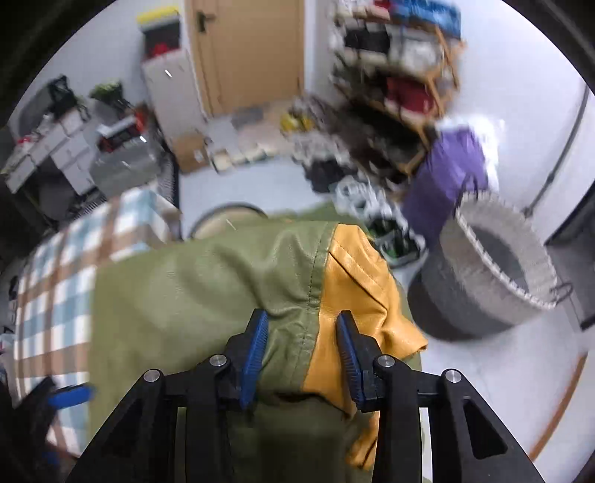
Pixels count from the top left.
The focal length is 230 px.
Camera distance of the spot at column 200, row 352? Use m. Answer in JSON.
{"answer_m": 0.117}
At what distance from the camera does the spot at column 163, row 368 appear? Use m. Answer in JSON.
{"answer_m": 0.112}
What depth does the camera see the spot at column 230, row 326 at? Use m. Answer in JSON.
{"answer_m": 0.124}
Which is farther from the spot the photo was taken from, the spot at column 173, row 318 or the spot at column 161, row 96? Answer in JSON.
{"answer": "spot at column 161, row 96"}
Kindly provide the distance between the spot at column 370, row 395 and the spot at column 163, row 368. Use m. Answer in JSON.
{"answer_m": 0.122}
